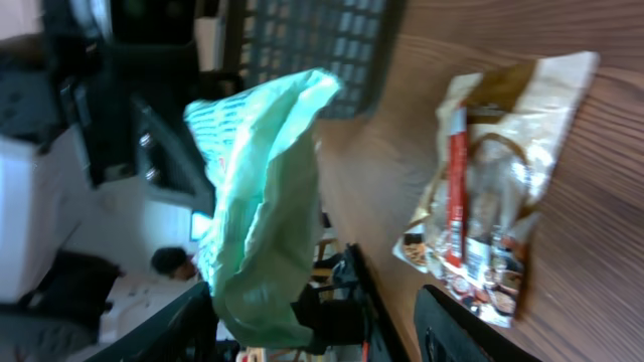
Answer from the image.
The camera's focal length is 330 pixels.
Input: Which way must you shift to be aligned with the snack bag located at (519, 100): left or right?
Output: Right
Input: In which direction and by how much should the end effector translate sideways to align with the barcode located at (455, 227), in cm?
Output: Right 12.3 centimetres
Input: Distance from the jaw tips to the snack bag located at (519, 100) along the approach axis, in cm?
Output: About 20.7 centimetres
Input: As the gripper's camera sees it, which way, up or down, to aim at the snack bag located at (519, 100)?
Output: Up
